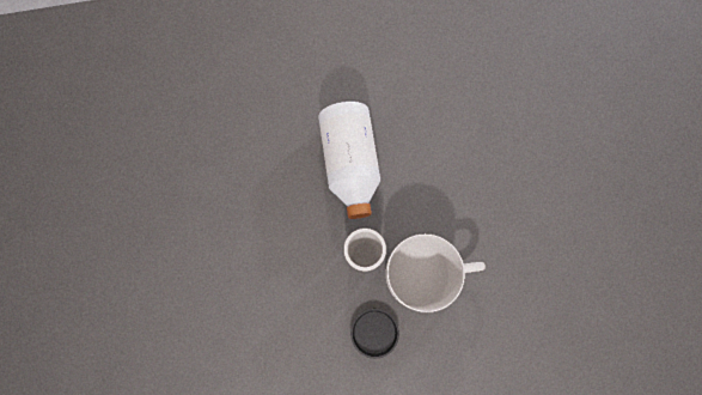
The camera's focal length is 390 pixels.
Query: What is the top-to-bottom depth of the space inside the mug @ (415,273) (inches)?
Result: 2.7
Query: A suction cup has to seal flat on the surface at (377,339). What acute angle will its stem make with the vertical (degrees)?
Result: 0
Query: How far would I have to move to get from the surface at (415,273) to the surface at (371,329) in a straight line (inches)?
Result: 3.6
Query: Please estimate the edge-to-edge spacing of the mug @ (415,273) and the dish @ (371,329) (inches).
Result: 0.8
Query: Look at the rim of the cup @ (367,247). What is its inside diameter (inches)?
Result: 1.6
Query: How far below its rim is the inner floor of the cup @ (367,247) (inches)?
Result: 2.4
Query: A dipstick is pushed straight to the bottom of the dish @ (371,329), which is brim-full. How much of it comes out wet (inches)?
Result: 0.3
